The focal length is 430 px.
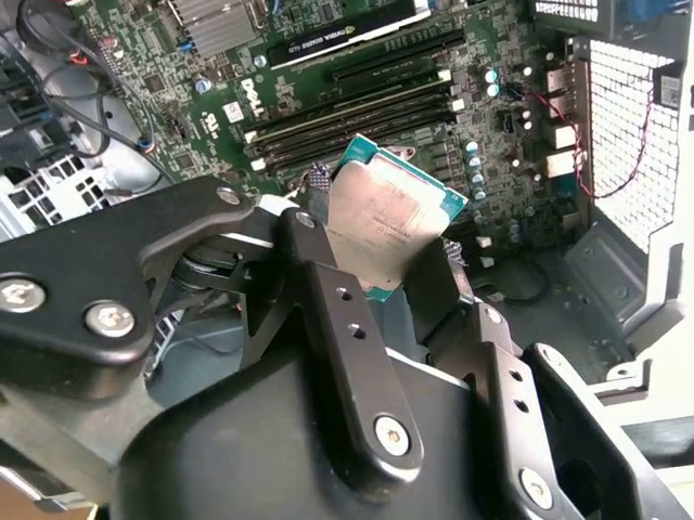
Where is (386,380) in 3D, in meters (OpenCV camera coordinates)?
(0.007, 0.020, 0.071)

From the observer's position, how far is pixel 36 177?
29.9 centimetres

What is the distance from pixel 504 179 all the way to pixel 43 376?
332 millimetres

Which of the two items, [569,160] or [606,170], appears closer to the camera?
[606,170]

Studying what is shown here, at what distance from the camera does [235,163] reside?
13.22 inches

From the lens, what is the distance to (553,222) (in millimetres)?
352

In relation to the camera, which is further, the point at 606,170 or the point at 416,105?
the point at 416,105

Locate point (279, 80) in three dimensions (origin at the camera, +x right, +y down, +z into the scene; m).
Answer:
(-0.046, -0.125, 0.302)

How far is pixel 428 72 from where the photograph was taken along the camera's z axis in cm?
29.4

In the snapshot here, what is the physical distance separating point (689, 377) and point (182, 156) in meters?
0.363

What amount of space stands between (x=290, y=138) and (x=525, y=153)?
176mm

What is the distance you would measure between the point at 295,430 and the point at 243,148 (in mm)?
286

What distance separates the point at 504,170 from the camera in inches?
12.99

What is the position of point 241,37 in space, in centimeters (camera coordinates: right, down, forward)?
(-6.9, -14.7, 28.4)

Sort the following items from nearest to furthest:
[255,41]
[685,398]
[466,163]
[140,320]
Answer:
[140,320] → [685,398] → [255,41] → [466,163]

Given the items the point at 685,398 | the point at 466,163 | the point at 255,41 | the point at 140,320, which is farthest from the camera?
the point at 466,163

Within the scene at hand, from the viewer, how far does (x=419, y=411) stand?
3.07 inches

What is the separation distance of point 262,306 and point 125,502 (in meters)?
0.061

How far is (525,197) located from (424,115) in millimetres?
108

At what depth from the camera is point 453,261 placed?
0.465 feet

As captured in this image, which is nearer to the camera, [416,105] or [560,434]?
[560,434]

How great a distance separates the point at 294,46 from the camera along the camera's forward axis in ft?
0.742

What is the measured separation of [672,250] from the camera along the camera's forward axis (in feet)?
0.690
